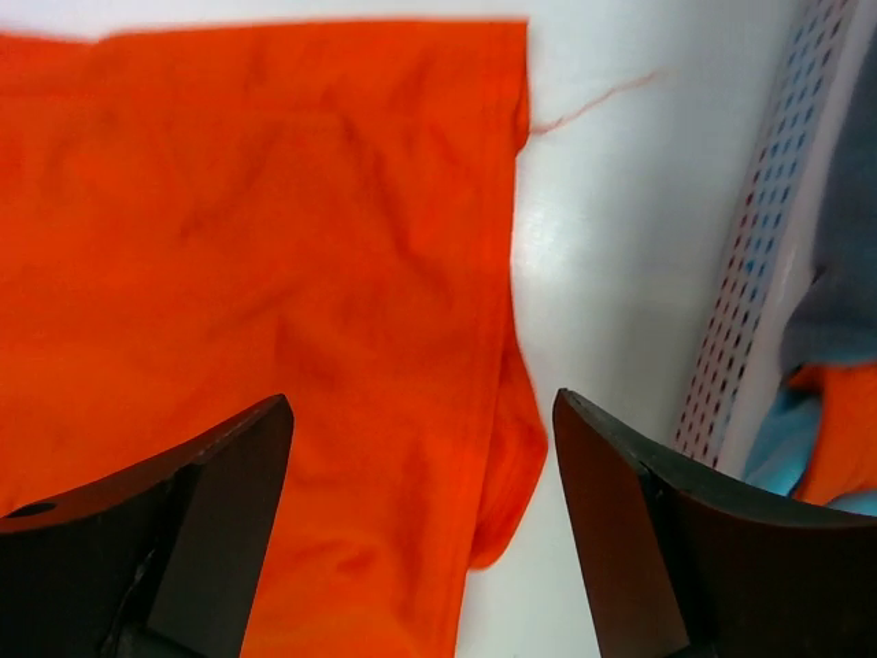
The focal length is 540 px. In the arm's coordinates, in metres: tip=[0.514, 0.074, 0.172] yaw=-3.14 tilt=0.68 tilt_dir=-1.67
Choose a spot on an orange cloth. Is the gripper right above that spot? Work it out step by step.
Orange cloth: at (842, 466)
Going straight down, the gripper lands at: (409, 322)
Error right in the picture ~ 0.135 m
Error up in the picture ~ -0.028 m
Picture right, in the arm's axes = (cos(yaw), sin(yaw)) = (cos(-3.14), sin(-3.14)) = (-1.000, -0.002)
Picture up, in the arm's axes = (-sin(yaw), cos(yaw)) = (0.002, -1.000)
Move = error right * picture right + error up * picture up = 0.135 * (-1.000, -0.002) + (-0.028) * (0.002, -1.000) = (-0.135, 0.028) m
New position = tip + move = (0.514, 0.074) + (-0.135, 0.028) = (0.379, 0.102) m
Distance to move = sqrt((-0.135)**2 + 0.028**2) = 0.138 m
Lined up (within 0.02 m)? 0.138 >= 0.02, so no
